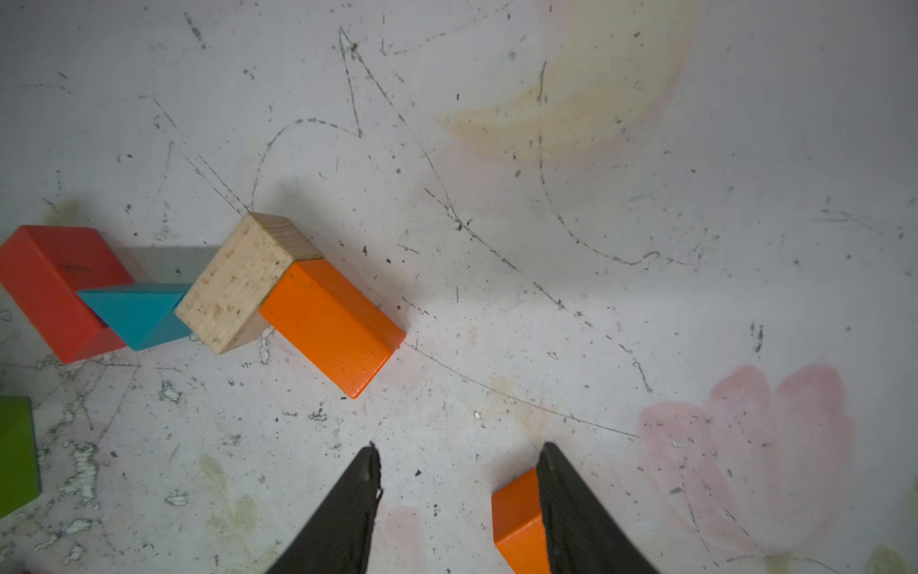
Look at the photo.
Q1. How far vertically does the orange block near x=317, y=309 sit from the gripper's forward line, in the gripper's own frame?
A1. Up 1.2 cm.

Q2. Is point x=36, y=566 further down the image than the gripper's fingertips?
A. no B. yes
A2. B. yes

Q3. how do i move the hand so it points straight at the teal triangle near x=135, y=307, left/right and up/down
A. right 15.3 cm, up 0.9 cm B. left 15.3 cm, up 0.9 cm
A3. B. left 15.3 cm, up 0.9 cm

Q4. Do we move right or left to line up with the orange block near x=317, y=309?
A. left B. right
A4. A. left

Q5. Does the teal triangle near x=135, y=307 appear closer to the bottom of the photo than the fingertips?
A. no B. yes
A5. A. no

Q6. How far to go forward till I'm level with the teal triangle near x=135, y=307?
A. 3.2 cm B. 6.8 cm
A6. B. 6.8 cm

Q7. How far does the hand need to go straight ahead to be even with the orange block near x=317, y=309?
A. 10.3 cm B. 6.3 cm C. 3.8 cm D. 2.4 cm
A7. B. 6.3 cm

